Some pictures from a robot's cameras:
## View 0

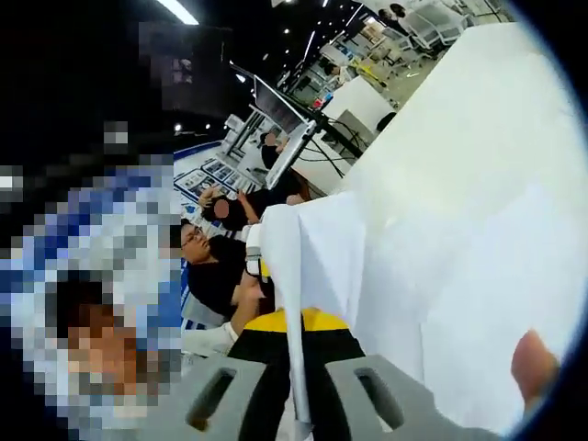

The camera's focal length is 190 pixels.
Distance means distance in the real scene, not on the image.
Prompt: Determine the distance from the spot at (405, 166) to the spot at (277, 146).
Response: 3.30 metres

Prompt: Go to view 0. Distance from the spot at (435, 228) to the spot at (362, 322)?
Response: 0.15 metres

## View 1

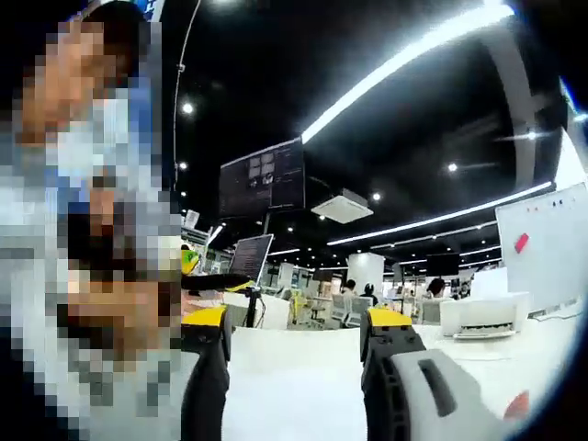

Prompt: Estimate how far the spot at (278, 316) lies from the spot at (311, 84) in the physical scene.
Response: 2.65 metres

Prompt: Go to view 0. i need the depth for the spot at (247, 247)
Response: 0.35 metres

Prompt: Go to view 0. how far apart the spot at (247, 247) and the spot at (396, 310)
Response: 0.27 metres

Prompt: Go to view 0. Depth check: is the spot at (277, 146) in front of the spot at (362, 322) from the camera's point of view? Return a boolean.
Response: false

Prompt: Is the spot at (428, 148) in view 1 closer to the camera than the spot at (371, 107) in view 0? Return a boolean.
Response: false

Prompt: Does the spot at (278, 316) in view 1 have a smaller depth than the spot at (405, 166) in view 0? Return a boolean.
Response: false

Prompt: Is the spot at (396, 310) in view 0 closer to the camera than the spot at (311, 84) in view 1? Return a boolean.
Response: true

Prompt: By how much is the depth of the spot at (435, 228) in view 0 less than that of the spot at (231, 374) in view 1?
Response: 0.04 metres

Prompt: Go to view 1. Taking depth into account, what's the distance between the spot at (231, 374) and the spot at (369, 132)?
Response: 2.76 metres

